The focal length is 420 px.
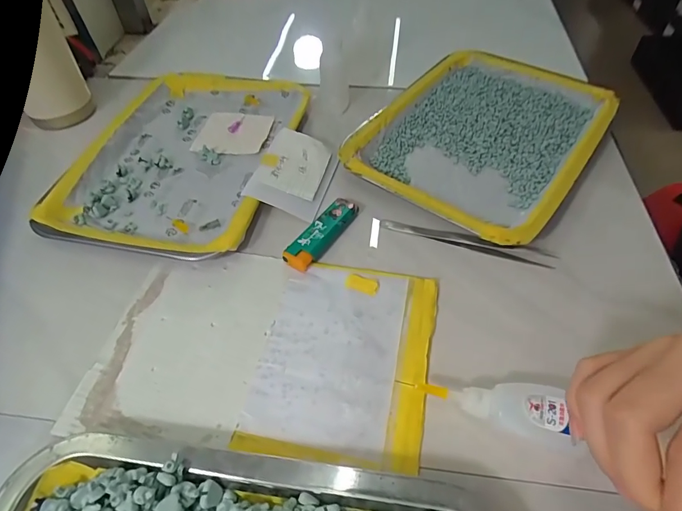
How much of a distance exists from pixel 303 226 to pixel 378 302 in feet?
0.319

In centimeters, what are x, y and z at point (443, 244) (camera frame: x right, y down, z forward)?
(8.2, -0.9, 33.3)

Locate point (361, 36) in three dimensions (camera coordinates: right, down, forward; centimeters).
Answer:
(5.3, -56.2, 107.2)

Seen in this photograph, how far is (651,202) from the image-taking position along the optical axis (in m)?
0.828

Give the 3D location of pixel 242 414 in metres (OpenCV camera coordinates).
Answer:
(-0.059, 0.096, 0.251)

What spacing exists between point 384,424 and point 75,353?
0.697ft

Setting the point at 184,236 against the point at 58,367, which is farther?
the point at 184,236

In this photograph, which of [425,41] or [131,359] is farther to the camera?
[425,41]

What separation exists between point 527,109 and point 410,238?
0.722 feet

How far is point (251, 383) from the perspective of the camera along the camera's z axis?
0.263 m

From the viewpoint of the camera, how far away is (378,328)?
0.934 feet

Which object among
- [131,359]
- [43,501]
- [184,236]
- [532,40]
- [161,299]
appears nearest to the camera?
[43,501]

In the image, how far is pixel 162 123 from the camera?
455 mm

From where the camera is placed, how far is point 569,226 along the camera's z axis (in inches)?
13.72

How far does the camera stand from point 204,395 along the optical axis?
262 millimetres

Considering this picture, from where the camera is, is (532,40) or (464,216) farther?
(532,40)

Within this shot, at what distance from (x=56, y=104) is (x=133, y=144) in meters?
0.101

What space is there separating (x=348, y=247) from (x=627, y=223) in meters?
0.232

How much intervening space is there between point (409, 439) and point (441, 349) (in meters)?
0.063

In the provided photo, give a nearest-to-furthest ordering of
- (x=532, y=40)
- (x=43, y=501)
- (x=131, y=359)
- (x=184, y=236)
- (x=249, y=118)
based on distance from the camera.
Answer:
(x=43, y=501)
(x=131, y=359)
(x=184, y=236)
(x=249, y=118)
(x=532, y=40)

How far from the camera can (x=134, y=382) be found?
0.269m

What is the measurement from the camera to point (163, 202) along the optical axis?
14.77 inches

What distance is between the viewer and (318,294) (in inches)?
11.95
